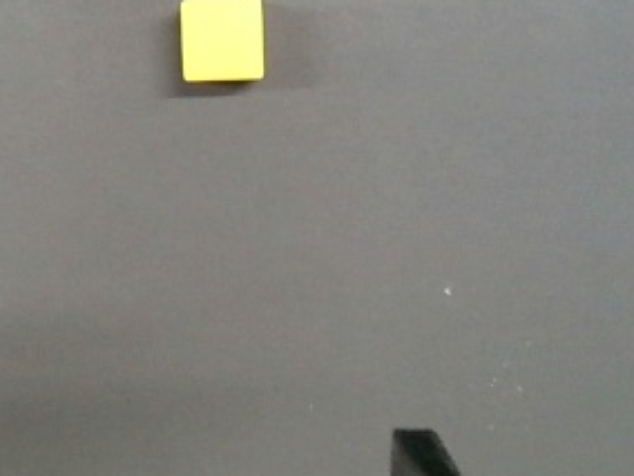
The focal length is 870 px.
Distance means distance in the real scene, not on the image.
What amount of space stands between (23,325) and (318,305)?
208 millimetres

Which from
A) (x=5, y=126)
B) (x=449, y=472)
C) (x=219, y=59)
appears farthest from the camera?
(x=5, y=126)

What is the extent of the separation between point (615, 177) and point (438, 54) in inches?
5.71

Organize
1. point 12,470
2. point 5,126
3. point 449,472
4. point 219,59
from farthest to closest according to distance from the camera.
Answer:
point 12,470 → point 5,126 → point 219,59 → point 449,472

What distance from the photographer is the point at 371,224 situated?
1.990 ft

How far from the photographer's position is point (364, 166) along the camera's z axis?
0.60 m

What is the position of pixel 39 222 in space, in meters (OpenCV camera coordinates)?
(-0.194, -0.010, 0.584)

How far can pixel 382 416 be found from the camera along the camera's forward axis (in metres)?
0.64

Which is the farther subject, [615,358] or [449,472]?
[615,358]

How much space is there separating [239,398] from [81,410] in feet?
0.37

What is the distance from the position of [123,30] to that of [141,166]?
9.4cm

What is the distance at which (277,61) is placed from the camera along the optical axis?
57.7 centimetres

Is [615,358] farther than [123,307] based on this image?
Yes

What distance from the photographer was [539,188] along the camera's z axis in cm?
61.2

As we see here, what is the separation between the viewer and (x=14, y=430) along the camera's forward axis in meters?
0.61

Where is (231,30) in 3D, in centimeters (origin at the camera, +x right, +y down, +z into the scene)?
(-5.3, -12.7, 51.9)

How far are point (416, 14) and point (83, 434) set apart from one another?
37.5 centimetres

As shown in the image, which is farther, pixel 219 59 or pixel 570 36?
pixel 570 36

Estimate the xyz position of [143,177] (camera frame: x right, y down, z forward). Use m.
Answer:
(-0.119, -0.041, 0.584)

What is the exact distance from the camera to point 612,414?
651 millimetres

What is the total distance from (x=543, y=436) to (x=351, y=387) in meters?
0.14

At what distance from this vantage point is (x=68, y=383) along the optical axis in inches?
24.03

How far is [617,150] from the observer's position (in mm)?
612
